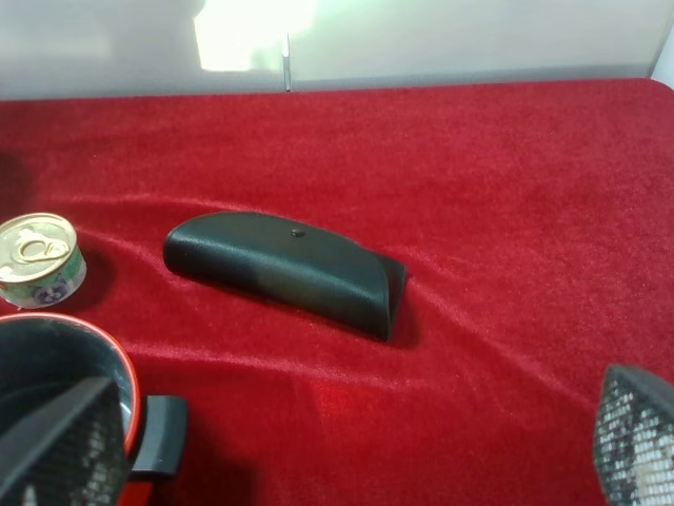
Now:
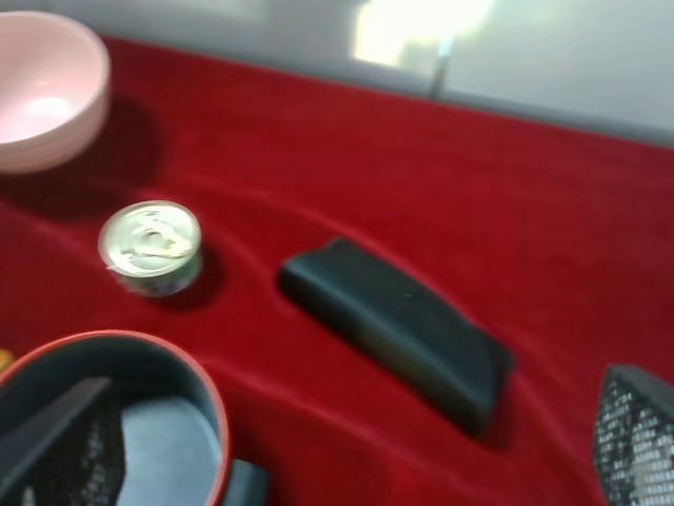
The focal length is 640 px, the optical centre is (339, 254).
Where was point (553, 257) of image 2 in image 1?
[420, 184]
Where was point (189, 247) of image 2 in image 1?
[68, 247]
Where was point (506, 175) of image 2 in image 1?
[361, 132]
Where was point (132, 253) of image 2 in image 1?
[12, 264]
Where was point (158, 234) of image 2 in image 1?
[36, 243]
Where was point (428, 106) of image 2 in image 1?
[278, 96]
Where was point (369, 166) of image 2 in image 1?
[235, 152]
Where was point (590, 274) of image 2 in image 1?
[455, 189]
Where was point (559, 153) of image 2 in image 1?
[404, 106]
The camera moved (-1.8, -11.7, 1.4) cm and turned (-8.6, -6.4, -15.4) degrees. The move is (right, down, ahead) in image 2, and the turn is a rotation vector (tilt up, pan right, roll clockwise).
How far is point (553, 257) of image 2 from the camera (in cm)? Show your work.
Match in image 1: (420, 184)
Lens distortion: small
Corrected for the turn = (420, 184) rotated by (8.6, 6.4, 15.4) degrees = (526, 118)
Disparity in y = 118 - 257 = -139 px
Pixels from centre = 118 - 254 = -136 px
Depth = (focal length * move down - pixels from centre * move ahead) / disparity = (640 * (-11.7) - (-136) * 1.4) / (-139) = (-7488 - (-190.4)) / (-139) = -7297.6 / (-139) = 52.5 cm
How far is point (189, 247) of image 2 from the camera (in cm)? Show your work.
Match in image 1: (68, 247)
Lens distortion: small
Corrected for the turn = (68, 247) rotated by (8.6, 6.4, 15.4) degrees = (167, 92)
Disparity in y = 92 - 247 = -155 px
Pixels from centre = 92 - 254 = -162 px
Depth = (focal length * move down - pixels from centre * move ahead) / disparity = (640 * (-11.7) - (-162) * 1.4) / (-155) = (-7488 - (-226.8)) / (-155) = -7261.2 / (-155) = 46.8 cm
